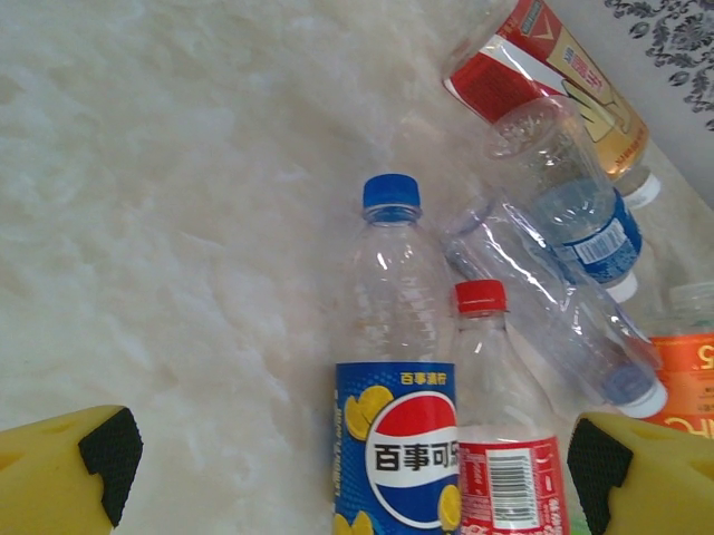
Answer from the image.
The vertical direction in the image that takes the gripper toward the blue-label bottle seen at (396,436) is down.
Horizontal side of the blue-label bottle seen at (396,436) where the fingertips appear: left
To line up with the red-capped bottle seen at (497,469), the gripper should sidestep right.
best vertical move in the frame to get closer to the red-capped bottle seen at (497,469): down
